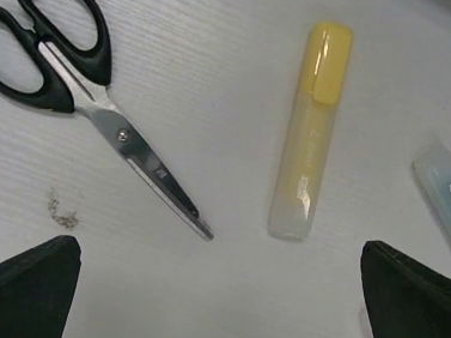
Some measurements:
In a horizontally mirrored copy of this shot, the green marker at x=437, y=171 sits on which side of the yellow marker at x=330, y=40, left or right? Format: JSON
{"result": "left"}

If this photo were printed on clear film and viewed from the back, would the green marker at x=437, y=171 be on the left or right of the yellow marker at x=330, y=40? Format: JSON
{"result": "left"}

